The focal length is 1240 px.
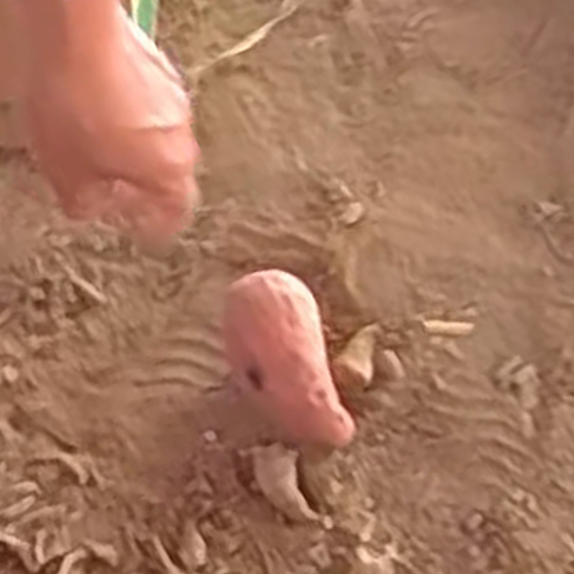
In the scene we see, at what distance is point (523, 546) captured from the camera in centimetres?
69.5

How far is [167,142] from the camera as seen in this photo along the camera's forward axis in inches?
20.91

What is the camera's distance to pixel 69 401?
771 millimetres

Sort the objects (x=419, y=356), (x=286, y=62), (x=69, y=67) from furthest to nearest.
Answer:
(x=286, y=62)
(x=419, y=356)
(x=69, y=67)

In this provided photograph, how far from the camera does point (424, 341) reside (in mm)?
791

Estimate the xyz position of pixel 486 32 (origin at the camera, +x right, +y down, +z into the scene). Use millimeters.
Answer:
(162, -206, 989)

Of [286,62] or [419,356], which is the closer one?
[419,356]

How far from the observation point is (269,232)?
2.775 feet

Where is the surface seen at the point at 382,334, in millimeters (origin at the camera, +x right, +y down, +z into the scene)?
(62, 30, 793)

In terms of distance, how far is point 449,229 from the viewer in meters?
0.854

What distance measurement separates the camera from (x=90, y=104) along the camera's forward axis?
1.633 ft

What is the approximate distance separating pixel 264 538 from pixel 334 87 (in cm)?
38.8

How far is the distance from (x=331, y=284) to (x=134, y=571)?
0.763 feet

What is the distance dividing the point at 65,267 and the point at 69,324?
1.80 inches

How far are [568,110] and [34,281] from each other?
42.3 cm

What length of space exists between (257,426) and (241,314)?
68 mm

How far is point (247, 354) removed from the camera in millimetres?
741

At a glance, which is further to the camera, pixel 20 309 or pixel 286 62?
pixel 286 62

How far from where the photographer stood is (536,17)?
1019 mm

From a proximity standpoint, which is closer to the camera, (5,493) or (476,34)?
(5,493)

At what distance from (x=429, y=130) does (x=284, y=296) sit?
0.765 feet

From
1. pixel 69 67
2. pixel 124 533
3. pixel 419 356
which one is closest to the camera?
pixel 69 67

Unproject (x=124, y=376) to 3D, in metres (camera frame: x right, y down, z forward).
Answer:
(-0.103, 0.056, 0.790)
